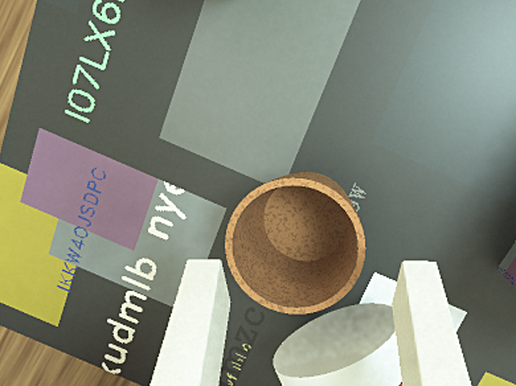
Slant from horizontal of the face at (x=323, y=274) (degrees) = 86 deg
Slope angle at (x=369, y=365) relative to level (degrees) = 27 deg
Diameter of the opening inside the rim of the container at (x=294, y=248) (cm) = 3.9 cm
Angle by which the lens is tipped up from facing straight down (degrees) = 14 deg
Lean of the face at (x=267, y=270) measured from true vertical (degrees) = 4 deg
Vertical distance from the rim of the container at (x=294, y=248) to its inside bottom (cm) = 4.1 cm
